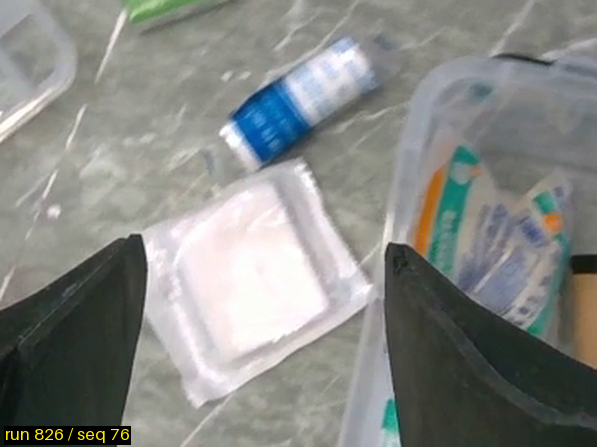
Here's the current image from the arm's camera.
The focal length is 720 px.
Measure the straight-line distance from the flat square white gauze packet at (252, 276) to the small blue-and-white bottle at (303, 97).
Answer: Somewhere around 96 mm.
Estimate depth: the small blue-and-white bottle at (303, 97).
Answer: The depth is 359 mm.
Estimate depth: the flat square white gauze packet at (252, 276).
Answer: About 373 mm from the camera.
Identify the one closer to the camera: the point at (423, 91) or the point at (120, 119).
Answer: The point at (423, 91) is closer to the camera.
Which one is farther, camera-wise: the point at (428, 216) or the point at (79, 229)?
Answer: I think the point at (79, 229).
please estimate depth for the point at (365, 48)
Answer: Looks like 390 mm.
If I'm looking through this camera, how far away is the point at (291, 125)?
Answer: Maybe 361 mm.
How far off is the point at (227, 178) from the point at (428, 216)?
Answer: My estimate is 120 mm.
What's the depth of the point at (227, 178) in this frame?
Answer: The depth is 391 mm.
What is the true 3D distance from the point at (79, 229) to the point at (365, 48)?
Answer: ~187 mm
